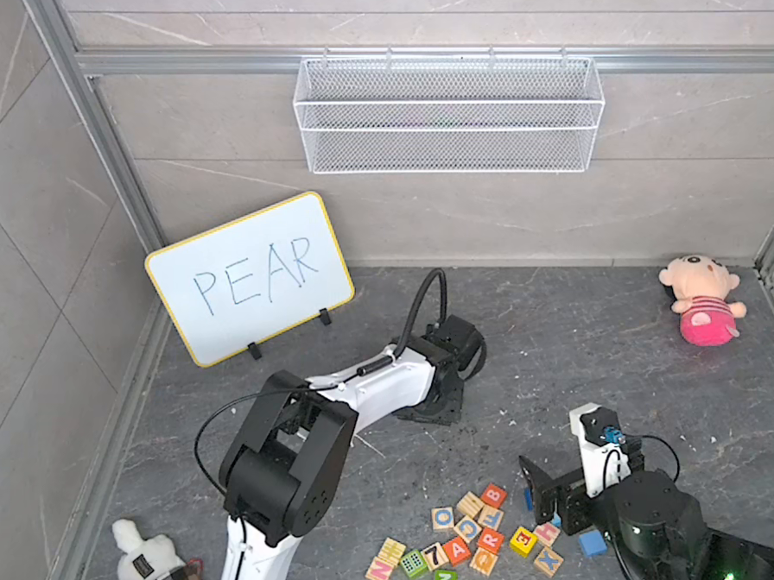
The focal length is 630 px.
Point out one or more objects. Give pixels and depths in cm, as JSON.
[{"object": "red A block", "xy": [458, 551], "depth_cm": 86.5}, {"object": "yellow E block", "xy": [523, 542], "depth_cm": 87.3}, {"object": "pink N block", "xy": [379, 570], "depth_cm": 85.4}, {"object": "pink plush doll", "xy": [701, 286], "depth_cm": 111.3}]
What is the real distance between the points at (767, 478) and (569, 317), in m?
0.411
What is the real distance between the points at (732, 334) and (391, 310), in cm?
59.3
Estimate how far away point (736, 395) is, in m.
1.053
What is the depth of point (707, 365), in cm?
108.6
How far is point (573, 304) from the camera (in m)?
1.176
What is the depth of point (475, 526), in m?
0.891
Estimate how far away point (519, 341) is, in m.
1.119
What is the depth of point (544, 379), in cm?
106.8
